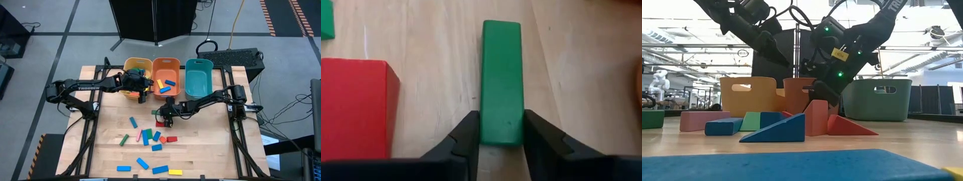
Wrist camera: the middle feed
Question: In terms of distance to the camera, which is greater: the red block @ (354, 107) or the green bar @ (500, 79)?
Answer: The green bar is the more distant one.

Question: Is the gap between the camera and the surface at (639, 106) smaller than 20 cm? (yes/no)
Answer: Yes

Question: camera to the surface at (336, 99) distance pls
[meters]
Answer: I'd estimate 0.084 m.

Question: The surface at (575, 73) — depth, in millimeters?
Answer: That's 125 mm.

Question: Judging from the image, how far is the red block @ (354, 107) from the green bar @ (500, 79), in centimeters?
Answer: Close to 7.1 cm.

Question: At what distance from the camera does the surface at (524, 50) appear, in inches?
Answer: Around 4.9 in.

